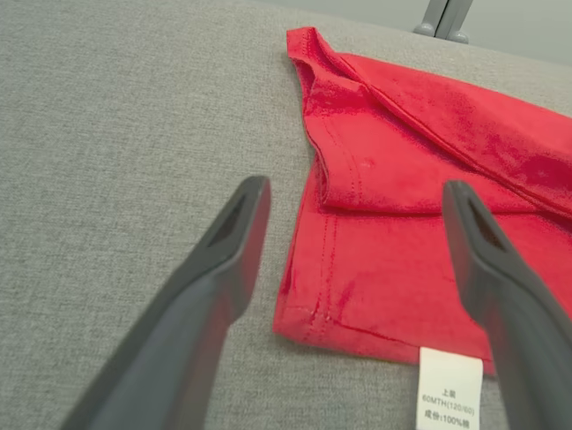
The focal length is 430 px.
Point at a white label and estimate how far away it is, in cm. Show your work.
Pixel: (450, 379)
Edge pixels: (418, 394), (480, 399)
Apparent size = sqrt((480 - 418)**2 + (399 - 394)**2) = 62 px
Actual size ~ 2.5 cm
Distance = focal length * actual size / apparent size = 430 * 2.5 / 62 = 17.3 cm
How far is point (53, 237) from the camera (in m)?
0.177
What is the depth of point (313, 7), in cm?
74.4
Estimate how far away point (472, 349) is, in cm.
17.8
